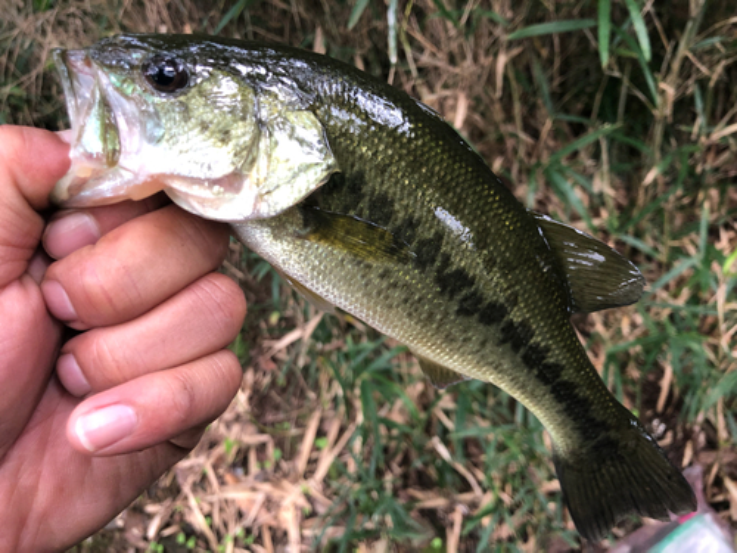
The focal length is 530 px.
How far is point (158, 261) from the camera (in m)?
0.164
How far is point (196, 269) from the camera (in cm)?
17.3
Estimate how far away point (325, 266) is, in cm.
17.5
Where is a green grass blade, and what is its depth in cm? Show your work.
Location: (552, 28)
Opposite edges: (507, 37), (596, 22)
Size in pixels = √((596 - 507)² + (37 - 22)²) = 90 px
Actual size ≈ 4.5 cm
Distance from the camera = focal length × actual size / size in pixels = 530 × 4.5 / 90 = 26.5 cm
